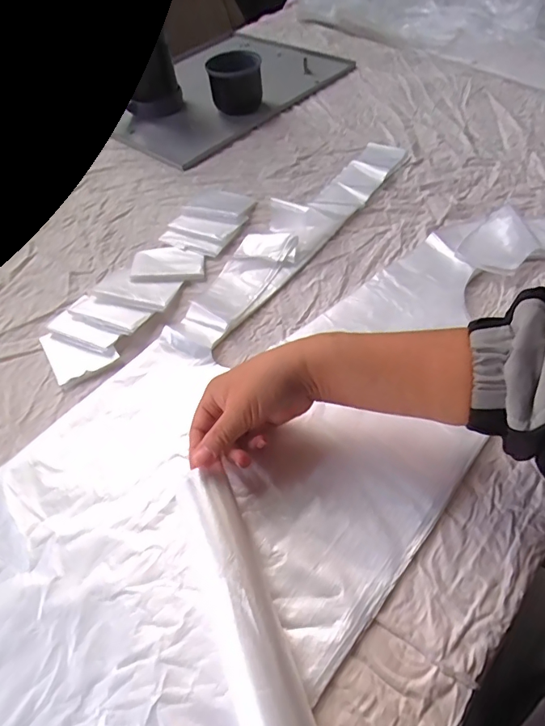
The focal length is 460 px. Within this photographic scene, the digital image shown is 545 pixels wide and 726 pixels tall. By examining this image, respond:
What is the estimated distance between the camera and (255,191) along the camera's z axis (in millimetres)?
629

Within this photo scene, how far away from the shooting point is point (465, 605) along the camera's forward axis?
0.31 metres

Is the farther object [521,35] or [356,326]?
[521,35]

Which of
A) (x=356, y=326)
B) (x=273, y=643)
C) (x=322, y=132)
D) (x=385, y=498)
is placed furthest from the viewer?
(x=322, y=132)

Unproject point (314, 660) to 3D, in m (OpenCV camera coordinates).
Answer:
(0.027, 0.190, 0.293)

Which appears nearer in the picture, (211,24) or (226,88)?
(226,88)

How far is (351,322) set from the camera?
466 millimetres

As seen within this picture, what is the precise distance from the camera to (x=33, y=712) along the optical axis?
28.5cm

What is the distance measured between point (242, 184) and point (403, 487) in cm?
47.9

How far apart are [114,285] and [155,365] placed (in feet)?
0.41

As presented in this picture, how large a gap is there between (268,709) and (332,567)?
98 millimetres

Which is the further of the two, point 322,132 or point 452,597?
point 322,132

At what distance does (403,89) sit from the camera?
30.62 inches

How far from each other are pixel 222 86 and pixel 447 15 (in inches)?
16.96

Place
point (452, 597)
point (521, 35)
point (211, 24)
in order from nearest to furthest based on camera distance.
point (452, 597)
point (521, 35)
point (211, 24)

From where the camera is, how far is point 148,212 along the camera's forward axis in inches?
24.83

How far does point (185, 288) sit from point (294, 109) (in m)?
0.45

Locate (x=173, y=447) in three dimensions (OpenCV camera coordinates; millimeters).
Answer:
(-85, 72, 393)

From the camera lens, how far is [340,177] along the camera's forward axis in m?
0.61

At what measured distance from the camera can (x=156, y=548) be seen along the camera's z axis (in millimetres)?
344

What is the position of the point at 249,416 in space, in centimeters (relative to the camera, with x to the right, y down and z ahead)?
(-1.7, 3.9, 33.5)

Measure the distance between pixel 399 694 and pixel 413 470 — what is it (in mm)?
148

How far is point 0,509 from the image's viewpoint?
36.7cm
